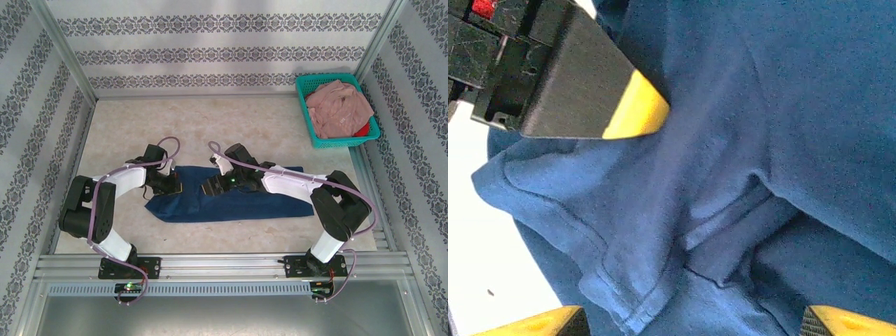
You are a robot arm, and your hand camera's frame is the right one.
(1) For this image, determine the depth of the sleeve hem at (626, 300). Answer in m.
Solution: The sleeve hem at (626, 300) sits about 0.183m away.
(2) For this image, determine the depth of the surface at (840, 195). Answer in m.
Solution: The surface at (840, 195) sits about 0.141m away.
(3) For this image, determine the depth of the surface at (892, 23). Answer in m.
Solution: The surface at (892, 23) sits about 0.145m away.
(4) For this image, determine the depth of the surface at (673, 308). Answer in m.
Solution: The surface at (673, 308) sits about 0.180m away.
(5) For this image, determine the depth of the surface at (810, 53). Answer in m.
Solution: The surface at (810, 53) sits about 0.158m away.
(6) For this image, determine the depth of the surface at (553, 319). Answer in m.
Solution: The surface at (553, 319) sits about 0.082m away.
